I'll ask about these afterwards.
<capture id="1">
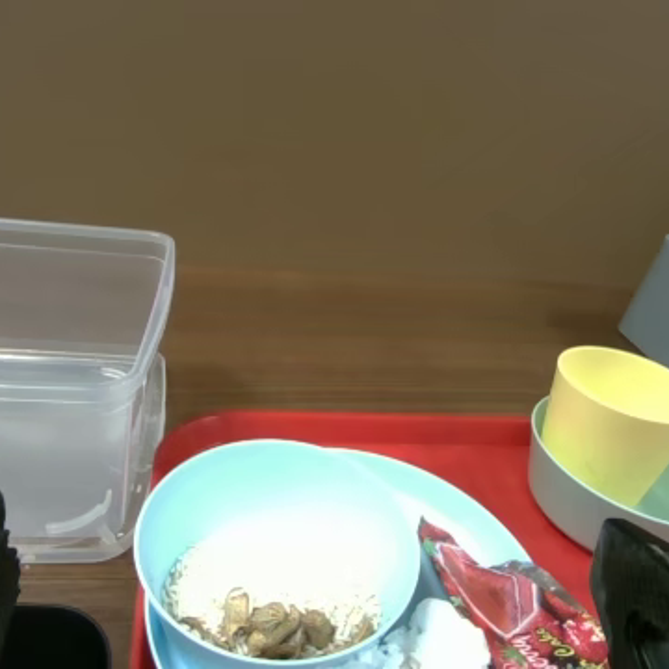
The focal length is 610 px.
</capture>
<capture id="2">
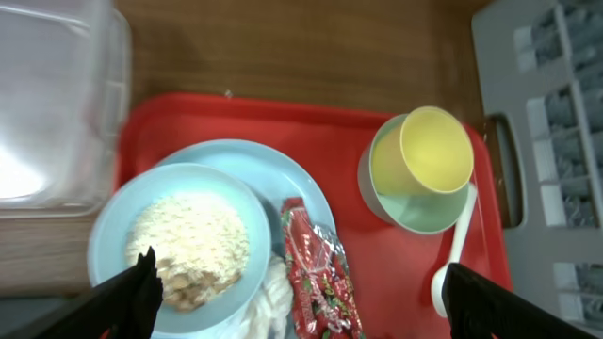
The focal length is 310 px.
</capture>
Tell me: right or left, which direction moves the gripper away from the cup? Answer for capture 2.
left
